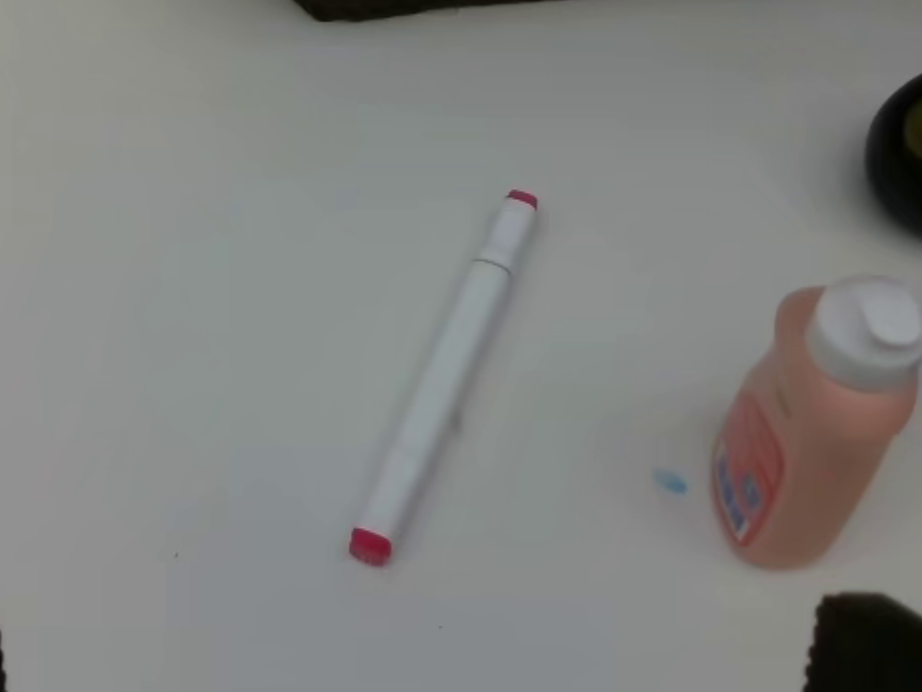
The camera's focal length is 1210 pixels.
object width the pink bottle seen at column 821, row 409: 4.2 cm.
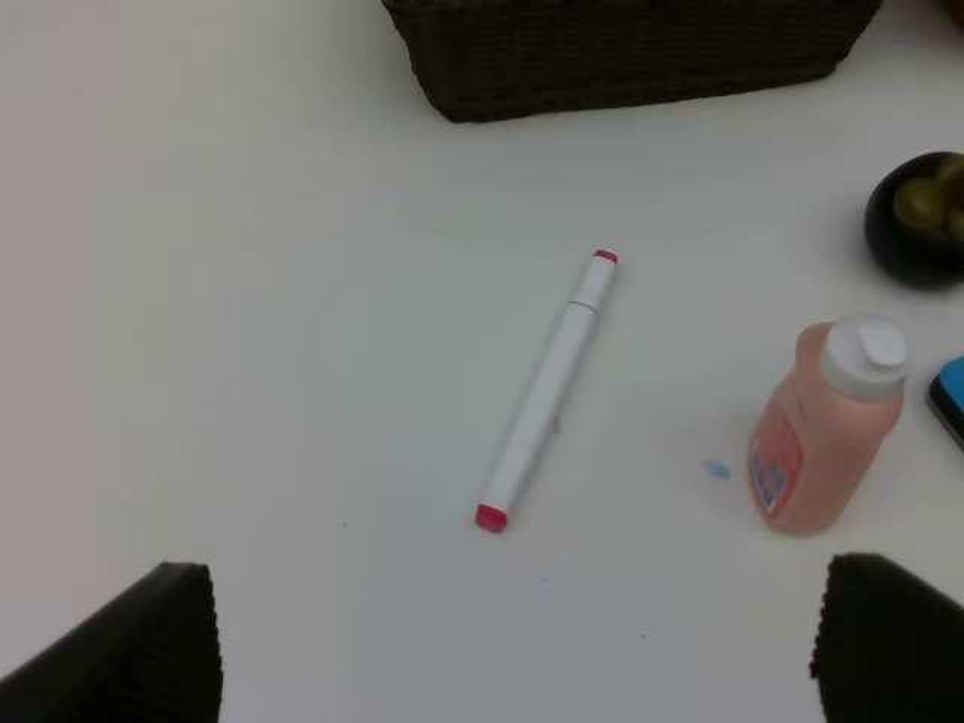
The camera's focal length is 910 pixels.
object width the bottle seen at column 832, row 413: 4.1 cm.
